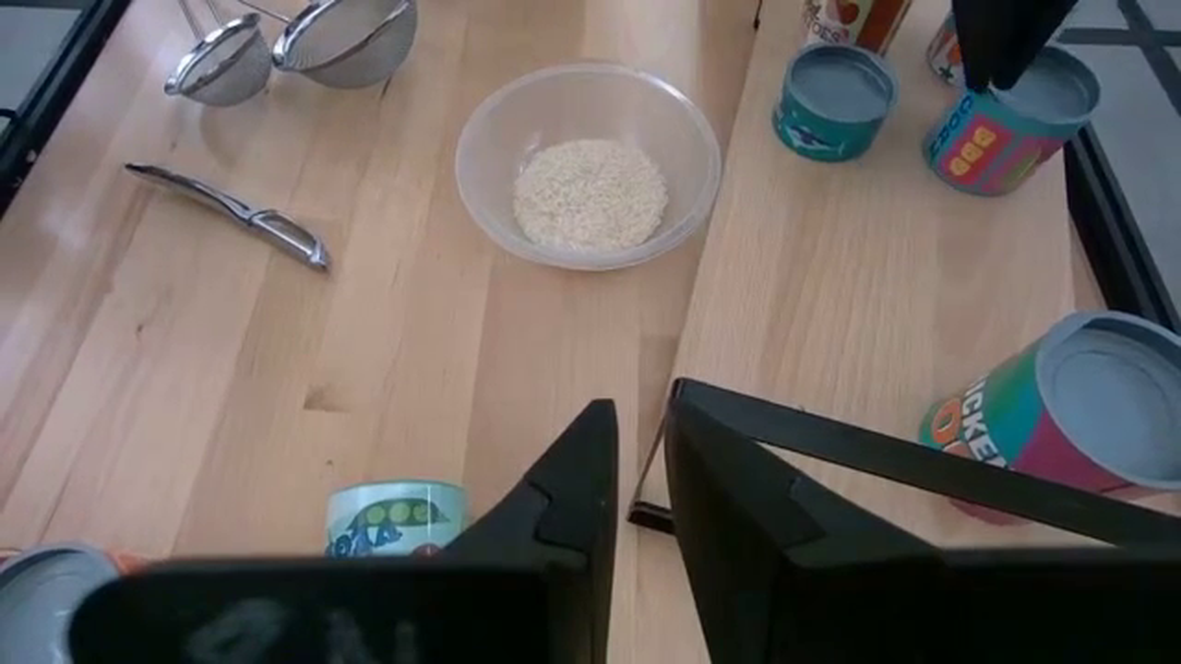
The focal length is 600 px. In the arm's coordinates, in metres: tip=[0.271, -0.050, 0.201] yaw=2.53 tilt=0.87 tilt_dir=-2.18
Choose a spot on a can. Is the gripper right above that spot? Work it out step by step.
Can: pixel (1002, 130)
Spot straight below the gripper: (609, 579)
Error right in the picture ≈ 0.203 m
Error up in the picture ≈ 0.206 m
Picture right, in the arm's axes = (cos(yaw), sin(yaw)) = (cos(2.53), sin(2.53)) = (-0.819, 0.574)
Picture up, in the arm's axes = (-sin(yaw), cos(yaw)) = (-0.574, -0.819)
Move = error right × picture right + error up × picture up = 0.203 × (-0.819, 0.574) + 0.206 × (-0.574, -0.819) = (-0.285, -0.052) m
Goal = tip + move = (0.271, -0.050) + (-0.285, -0.052) = (-0.014, -0.102) m
Distance to move = √((-0.285)² + (-0.052)²) = 0.290 m
Lined up (within 0.02 m)? 0.290 ≥ 0.02, so no
